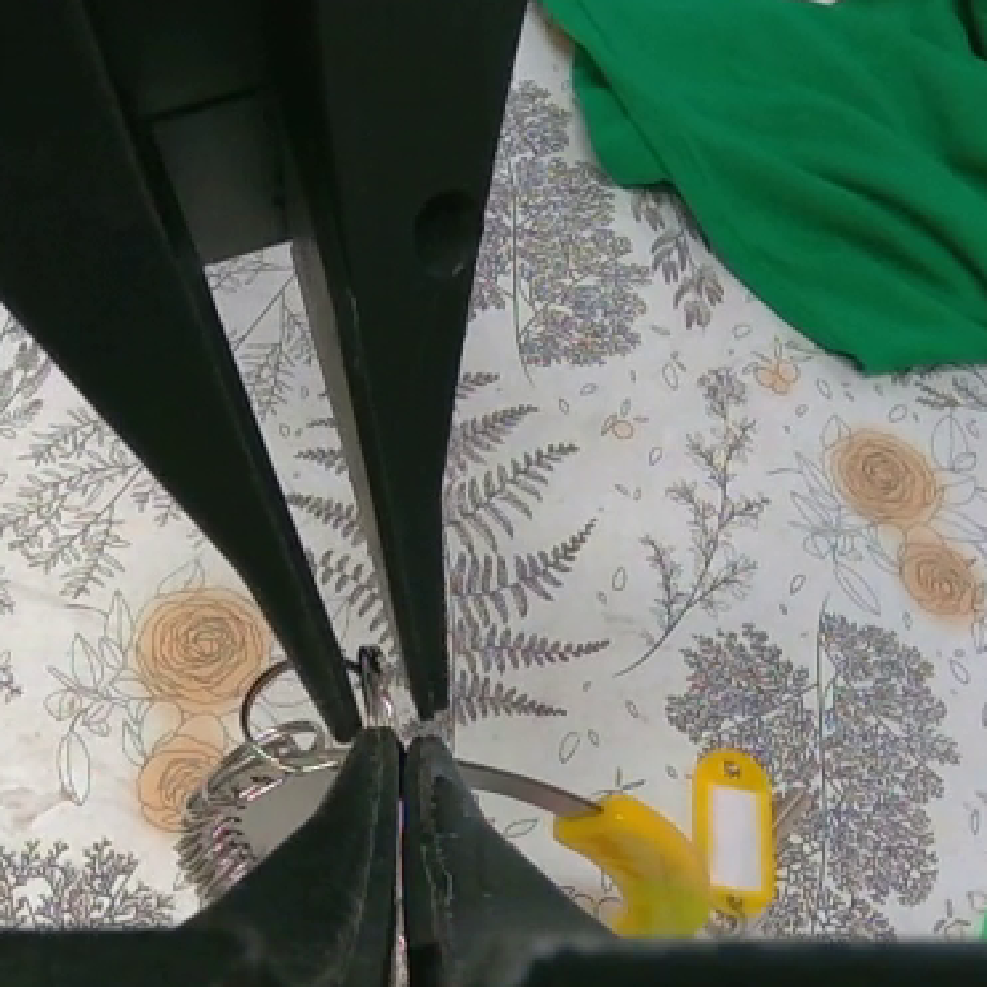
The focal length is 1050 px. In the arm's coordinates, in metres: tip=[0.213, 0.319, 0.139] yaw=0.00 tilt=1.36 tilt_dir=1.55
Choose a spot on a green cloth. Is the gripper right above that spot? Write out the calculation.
Green cloth: pixel (940, 168)
Going straight down, the gripper lands at: (343, 946)
Offset right in the picture ≈ 0.203 m
Offset up in the picture ≈ 0.270 m
Picture right, in the arm's axes = (cos(yaw), sin(yaw)) = (cos(0.00), sin(0.00)) = (1.000, 0.000)
Picture up, in the arm's axes = (-sin(yaw), cos(yaw)) = (0.000, 1.000)
Move = offset right · picture right + offset up · picture up = 0.203 · (1.000, 0.000) + 0.270 · (0.000, 1.000) = (0.203, 0.270) m
Target = tip + move = (0.213, 0.319) + (0.203, 0.270) = (0.416, 0.589) m
Length of the move = √(0.203² + 0.270²) = 0.338 m
Lined up (within 0.02 m)? 0.338 ≥ 0.02, so no
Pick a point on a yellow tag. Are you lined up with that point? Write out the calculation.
Yellow tag: pixel (732, 791)
Going straight down, the gripper lands at: (343, 946)
Offset right in the picture ≈ 0.108 m
Offset up in the picture ≈ 0.045 m
Picture right, in the arm's axes = (cos(yaw), sin(yaw)) = (cos(0.00), sin(0.00)) = (1.000, 0.000)
Picture up, in the arm's axes = (-sin(yaw), cos(yaw)) = (0.000, 1.000)
Move = offset right · picture right + offset up · picture up = 0.108 · (1.000, 0.000) + 0.045 · (0.000, 1.000) = (0.108, 0.045) m
Target = tip + move = (0.213, 0.319) + (0.108, 0.045) = (0.321, 0.364) m
Length of the move = √(0.108² + 0.045²) = 0.117 m
Lined up (within 0.02 m)? 0.117 ≥ 0.02, so no
